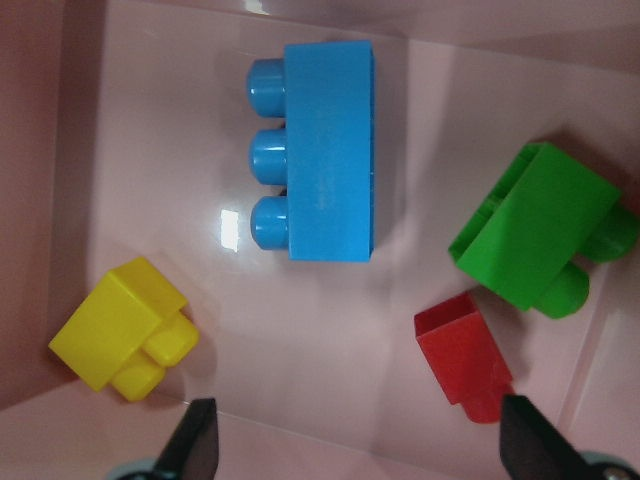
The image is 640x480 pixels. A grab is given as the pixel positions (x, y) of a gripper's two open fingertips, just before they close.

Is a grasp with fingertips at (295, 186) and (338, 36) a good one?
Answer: No

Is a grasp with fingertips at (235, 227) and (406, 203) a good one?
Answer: Yes

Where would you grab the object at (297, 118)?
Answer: [[239, 154], [396, 154]]

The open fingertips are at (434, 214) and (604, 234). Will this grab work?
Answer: Yes

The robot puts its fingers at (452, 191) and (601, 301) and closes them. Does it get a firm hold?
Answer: Yes

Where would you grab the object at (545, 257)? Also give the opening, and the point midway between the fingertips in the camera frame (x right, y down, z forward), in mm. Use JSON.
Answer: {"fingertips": [[482, 302], [597, 152]], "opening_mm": 86, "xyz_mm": [100, -3, 218]}

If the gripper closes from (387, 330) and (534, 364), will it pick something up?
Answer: Yes

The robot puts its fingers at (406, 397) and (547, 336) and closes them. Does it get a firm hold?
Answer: Yes

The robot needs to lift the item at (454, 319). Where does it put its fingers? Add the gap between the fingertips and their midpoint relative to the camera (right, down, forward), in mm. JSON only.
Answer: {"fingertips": [[417, 373], [517, 333]], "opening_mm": 55, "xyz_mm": [72, 60, 236]}

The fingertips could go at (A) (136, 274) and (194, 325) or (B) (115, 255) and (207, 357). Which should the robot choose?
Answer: B

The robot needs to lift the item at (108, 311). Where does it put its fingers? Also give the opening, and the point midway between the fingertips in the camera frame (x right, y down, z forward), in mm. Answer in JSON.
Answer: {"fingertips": [[89, 281], [192, 377]], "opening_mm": 81, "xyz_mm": [-107, 54, 266]}

